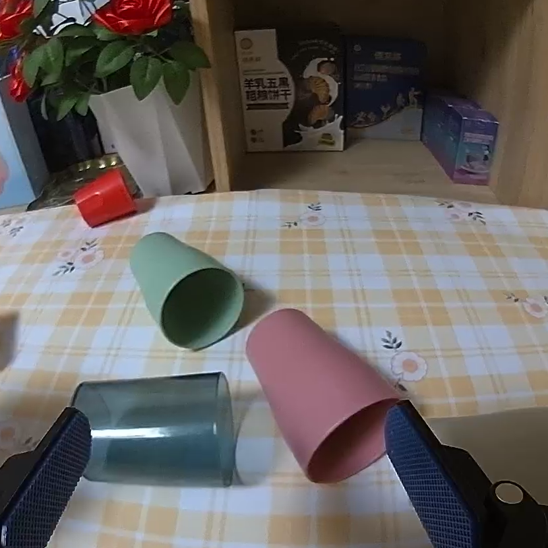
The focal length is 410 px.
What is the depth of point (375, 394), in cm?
19.4
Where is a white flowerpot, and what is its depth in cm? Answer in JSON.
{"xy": [158, 137], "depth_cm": 47.5}
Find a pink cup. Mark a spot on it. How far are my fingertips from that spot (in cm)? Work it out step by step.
Where the fingertips would meet: pixel (237, 418), depth ≈ 12.9 cm
Pink cup: pixel (330, 402), depth ≈ 19.7 cm
Forward = object depth − fingertip depth = 19.7 − 12.9 = 6.8 cm
Right of the fingertips ≈ 4.7 cm
Down from the fingertips ≈ 1.2 cm
Straight-line distance = √(forward² + right² + down²) = √(6.8² + 4.7² + 1.2²) = 8.4 cm
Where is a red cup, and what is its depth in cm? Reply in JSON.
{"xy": [107, 200], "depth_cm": 46.3}
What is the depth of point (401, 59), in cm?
57.4
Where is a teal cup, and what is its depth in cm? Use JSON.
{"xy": [154, 428], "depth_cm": 20.2}
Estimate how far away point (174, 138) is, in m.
0.482
